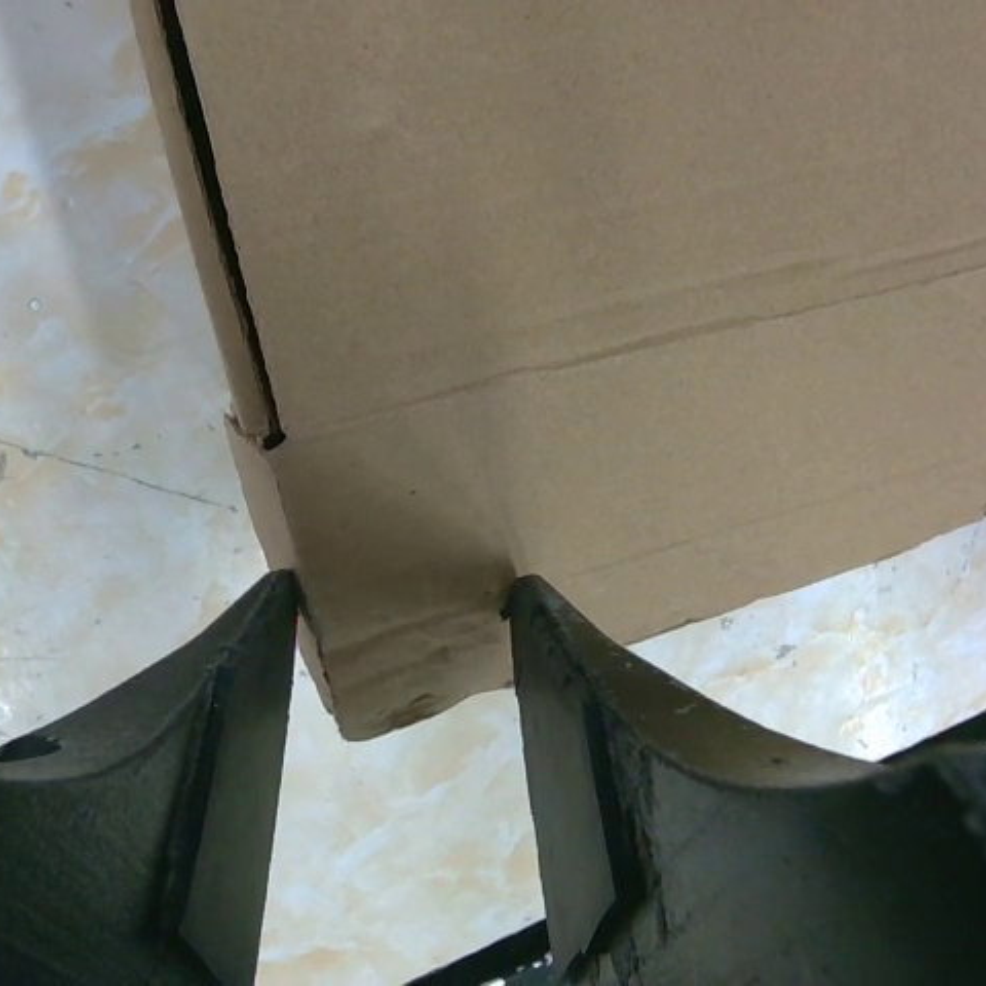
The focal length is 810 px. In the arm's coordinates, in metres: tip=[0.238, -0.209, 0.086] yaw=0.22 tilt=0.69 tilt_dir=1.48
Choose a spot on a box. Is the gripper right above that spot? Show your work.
Box: pixel (652, 307)
Going straight down, the gripper lands at: (414, 597)
Error right in the picture ~ 0.044 m
Error up in the picture ~ 0.052 m
Picture right, in the arm's axes = (cos(yaw), sin(yaw)) = (cos(0.22), sin(0.22)) = (0.976, 0.218)
Picture up, in the arm's axes = (-sin(yaw), cos(yaw)) = (-0.218, 0.976)
Move = error right * picture right + error up * picture up = 0.044 * (0.976, 0.218) + 0.052 * (-0.218, 0.976) = (0.032, 0.060) m
Goal = tip + move = (0.238, -0.209) + (0.032, 0.060) = (0.270, -0.149) m
Distance to move = sqrt(0.032**2 + 0.060**2) = 0.068 m
Lined up (within 0.02 m)? 0.068 >= 0.02, so no
